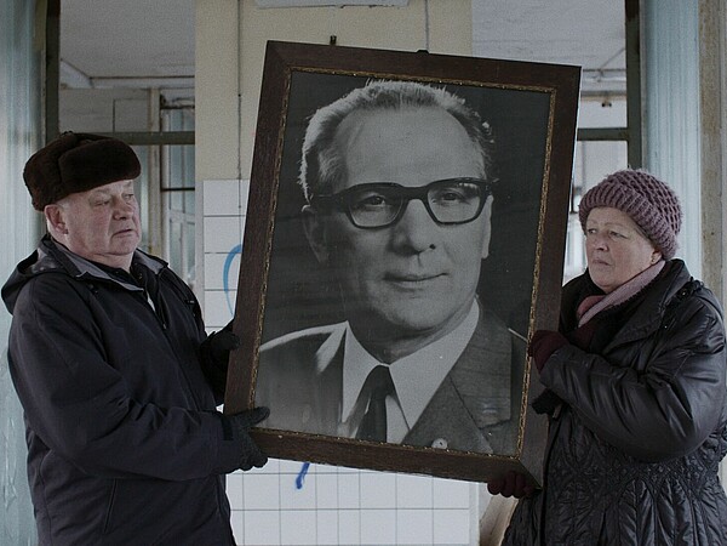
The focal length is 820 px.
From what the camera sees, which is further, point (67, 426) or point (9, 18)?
point (9, 18)

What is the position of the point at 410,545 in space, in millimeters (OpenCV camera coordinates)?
(185, 1085, 3268)

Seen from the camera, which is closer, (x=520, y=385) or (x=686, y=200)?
(x=520, y=385)

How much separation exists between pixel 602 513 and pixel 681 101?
1845 millimetres

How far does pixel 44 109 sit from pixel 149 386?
83.5 inches

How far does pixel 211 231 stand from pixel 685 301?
7.11 ft

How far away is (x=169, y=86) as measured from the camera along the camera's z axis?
686 centimetres

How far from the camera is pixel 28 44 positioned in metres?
3.10

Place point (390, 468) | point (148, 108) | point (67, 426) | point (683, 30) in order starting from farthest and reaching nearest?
point (148, 108), point (683, 30), point (390, 468), point (67, 426)

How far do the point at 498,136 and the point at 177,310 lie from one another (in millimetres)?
710

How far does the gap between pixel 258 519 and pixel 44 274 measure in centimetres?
213

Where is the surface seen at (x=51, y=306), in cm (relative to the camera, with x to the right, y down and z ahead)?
(-52, 6, 135)

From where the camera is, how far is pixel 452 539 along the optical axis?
3.27 m

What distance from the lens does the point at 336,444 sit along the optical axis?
154cm

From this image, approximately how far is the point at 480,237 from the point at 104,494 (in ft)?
2.68

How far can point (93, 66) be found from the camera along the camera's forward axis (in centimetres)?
620

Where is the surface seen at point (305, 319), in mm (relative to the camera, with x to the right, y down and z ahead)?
(-110, 89, 1554)

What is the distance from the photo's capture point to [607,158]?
10.2 metres

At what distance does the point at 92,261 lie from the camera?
1.48m

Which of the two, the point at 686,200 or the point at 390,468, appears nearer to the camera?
the point at 390,468

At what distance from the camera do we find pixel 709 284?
2.70 metres

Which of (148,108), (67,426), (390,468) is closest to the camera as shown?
(67,426)

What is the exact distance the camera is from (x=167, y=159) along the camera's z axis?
7.23m
